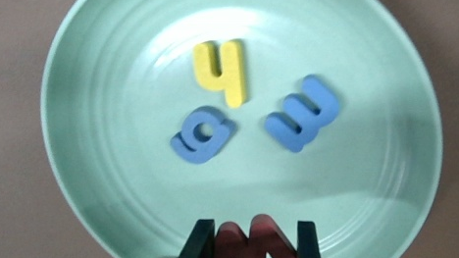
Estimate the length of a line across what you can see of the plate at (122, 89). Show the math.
True size ≈ 19.0 cm
Edges: (41, 96), (439, 116)
Apparent size = sqrt((439 - 41)^2 + (116 - 96)^2) = 399 px
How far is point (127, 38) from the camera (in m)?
0.195
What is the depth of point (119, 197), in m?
0.225
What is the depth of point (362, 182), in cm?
20.3
